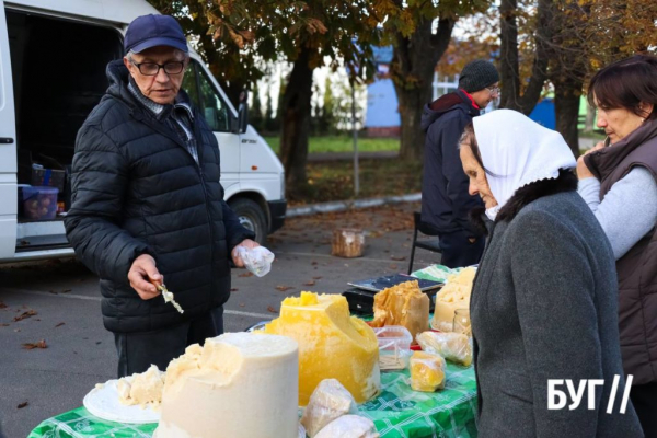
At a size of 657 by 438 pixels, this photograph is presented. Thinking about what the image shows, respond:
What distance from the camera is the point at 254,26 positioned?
8.43m

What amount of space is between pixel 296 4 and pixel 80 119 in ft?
9.35

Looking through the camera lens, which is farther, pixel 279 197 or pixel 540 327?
pixel 279 197

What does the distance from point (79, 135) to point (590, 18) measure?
271 inches

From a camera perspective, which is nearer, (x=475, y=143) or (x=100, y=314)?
(x=475, y=143)

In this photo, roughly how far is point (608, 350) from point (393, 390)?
0.83 metres

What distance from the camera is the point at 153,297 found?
2.78 metres

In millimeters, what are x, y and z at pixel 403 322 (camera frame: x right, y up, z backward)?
(318, -439, -3205)

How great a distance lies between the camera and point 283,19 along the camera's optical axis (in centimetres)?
869

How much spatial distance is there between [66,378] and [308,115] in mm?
10229

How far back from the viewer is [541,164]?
2.04 metres

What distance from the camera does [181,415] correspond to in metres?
2.01

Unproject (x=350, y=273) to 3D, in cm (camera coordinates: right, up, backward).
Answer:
(27, -66, -918)

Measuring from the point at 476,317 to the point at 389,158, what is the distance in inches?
960

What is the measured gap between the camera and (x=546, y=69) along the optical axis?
11.2 m

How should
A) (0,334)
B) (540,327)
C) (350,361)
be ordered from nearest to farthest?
1. (540,327)
2. (350,361)
3. (0,334)

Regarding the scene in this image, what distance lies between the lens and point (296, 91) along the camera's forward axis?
1426 centimetres

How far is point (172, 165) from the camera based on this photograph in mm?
2916

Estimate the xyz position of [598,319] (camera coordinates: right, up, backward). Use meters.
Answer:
(0.72, -0.27, -2.03)

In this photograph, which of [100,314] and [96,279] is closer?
[100,314]

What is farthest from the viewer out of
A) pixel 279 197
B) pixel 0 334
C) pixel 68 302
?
pixel 279 197

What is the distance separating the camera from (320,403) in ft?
7.47

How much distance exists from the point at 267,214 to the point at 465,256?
14.6ft
